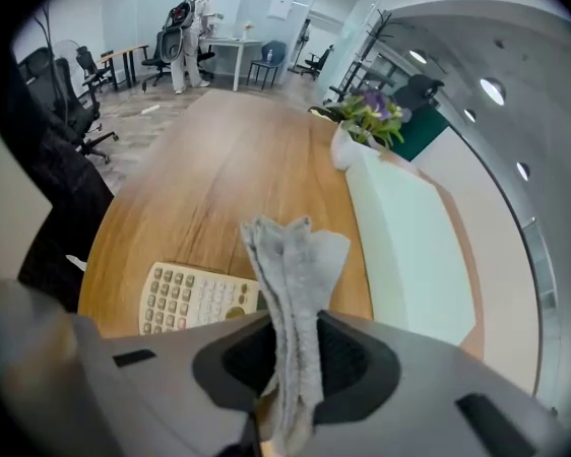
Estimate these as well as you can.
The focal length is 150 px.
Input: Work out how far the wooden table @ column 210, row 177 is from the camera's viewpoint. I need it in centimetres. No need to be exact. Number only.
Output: 20
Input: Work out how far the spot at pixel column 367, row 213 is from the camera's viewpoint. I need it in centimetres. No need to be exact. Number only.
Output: 21
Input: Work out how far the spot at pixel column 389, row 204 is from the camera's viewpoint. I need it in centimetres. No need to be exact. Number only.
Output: 19
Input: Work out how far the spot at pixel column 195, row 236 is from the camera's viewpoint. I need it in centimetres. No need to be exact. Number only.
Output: 16
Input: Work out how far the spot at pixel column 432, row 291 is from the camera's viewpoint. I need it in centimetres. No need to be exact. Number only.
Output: 14
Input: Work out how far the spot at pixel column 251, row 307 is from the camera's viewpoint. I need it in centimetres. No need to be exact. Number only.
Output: 13
